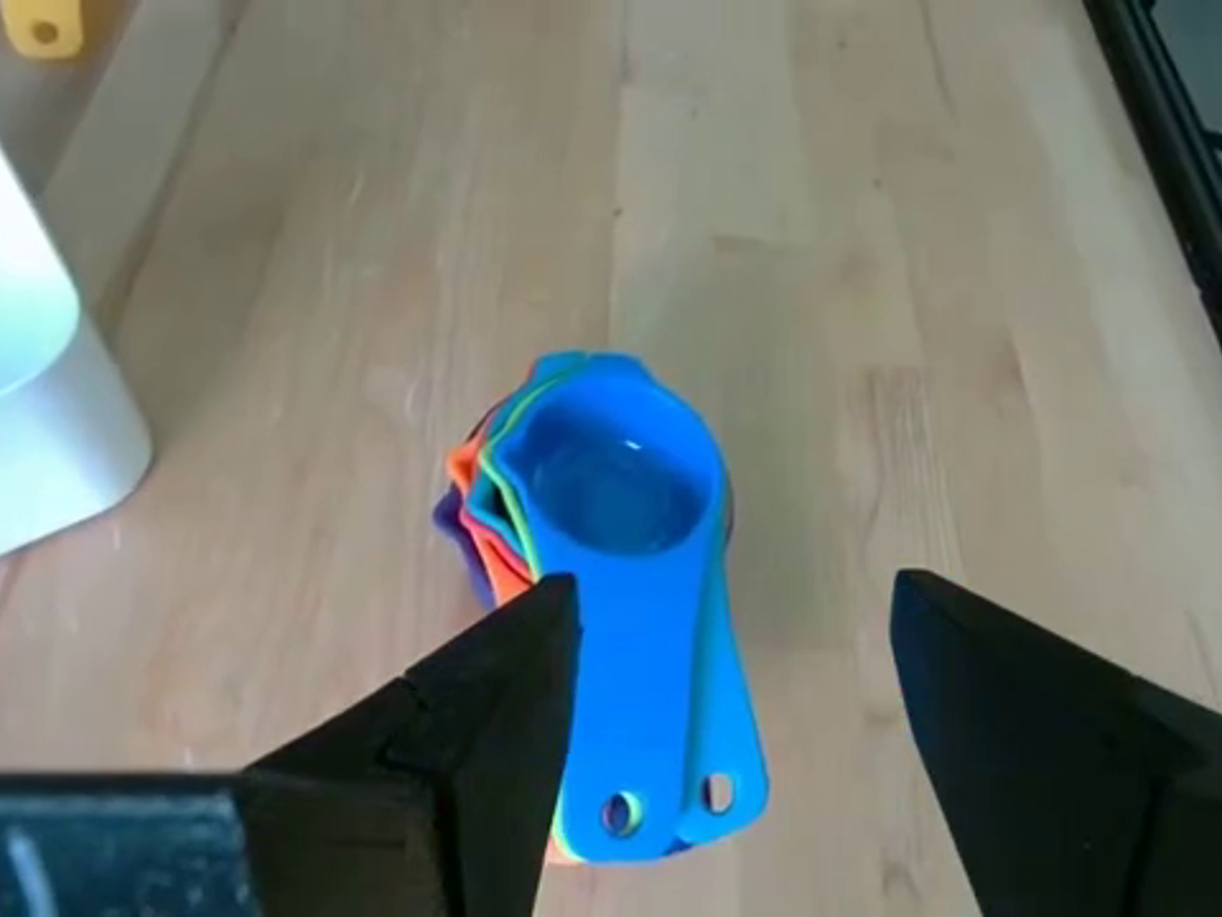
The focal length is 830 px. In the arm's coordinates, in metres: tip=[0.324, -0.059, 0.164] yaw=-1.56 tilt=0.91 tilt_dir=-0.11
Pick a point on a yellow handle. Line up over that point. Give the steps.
Yellow handle: pixel (52, 42)
Where the gripper would land: (636, 757)
Error right in the image ≈ -0.261 m
Error up in the image ≈ 0.311 m
Image right, in the arm's axes = (cos(yaw), sin(yaw)) = (cos(-1.56), sin(-1.56)) = (0.011, -1.000)
Image up, in the arm's axes = (-sin(yaw), cos(yaw)) = (1.000, 0.011)
Move = error right * image right + error up * image up = -0.261 * (0.011, -1.000) + 0.311 * (1.000, 0.011) = (0.308, 0.264) m
Target = tip + move = (0.324, -0.059) + (0.308, 0.264) = (0.632, 0.205) m
Distance to move = sqrt(0.308^2 + 0.264^2) = 0.406 m
Lined up before the move (within 0.02 m)? 0.406 >= 0.02, so no
